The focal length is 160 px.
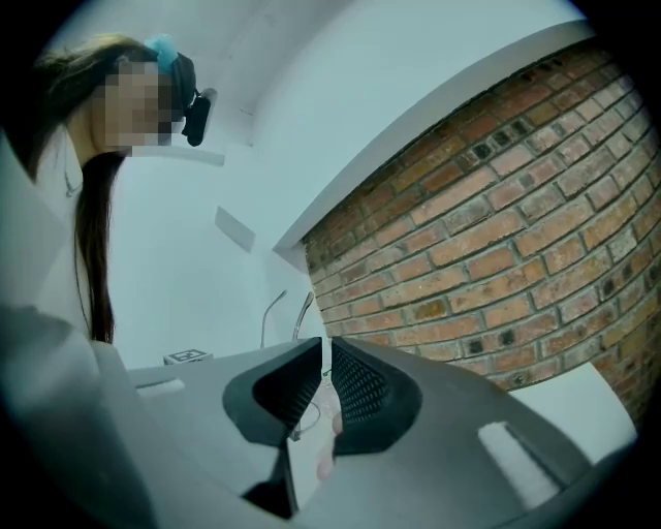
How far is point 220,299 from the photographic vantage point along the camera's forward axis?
528mm

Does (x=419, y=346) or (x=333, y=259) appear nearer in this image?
(x=419, y=346)

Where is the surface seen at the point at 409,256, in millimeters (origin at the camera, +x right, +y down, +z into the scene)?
(214, -13, 404)

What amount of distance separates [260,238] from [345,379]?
0.696 metres

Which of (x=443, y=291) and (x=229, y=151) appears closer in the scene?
(x=443, y=291)

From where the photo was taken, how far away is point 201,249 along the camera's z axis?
1.807ft

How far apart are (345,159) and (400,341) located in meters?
0.536

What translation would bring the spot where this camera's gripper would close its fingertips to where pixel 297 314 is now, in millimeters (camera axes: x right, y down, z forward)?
(-136, 169, 518)

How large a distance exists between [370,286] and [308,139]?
54.7cm

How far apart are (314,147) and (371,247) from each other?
14.92 inches

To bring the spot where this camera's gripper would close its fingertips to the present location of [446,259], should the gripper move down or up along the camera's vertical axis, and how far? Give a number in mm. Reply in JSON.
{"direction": "up", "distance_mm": 57}

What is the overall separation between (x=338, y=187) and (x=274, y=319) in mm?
530

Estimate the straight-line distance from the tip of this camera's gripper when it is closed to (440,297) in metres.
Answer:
0.366

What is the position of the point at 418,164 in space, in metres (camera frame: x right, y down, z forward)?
(0.255, -0.285, 0.381)

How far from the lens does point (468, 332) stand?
0.929 ft

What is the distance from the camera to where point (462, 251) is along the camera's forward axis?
0.310 meters

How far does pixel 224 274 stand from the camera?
0.574m

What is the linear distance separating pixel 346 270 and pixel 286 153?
53.4 centimetres

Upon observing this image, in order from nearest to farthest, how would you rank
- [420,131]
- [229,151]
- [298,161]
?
[420,131] → [298,161] → [229,151]

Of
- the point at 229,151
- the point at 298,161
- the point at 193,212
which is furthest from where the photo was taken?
the point at 229,151

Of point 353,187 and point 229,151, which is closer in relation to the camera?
point 353,187

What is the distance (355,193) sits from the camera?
537 millimetres

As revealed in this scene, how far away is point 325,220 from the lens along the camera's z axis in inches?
25.46

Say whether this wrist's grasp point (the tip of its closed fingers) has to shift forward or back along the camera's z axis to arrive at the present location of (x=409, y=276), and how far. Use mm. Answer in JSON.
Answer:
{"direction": "forward", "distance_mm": 296}

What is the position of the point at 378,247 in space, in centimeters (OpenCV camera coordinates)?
(14.5, -4.4, 47.3)

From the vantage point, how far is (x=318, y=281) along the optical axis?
681mm

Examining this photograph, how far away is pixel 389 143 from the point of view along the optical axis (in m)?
0.345
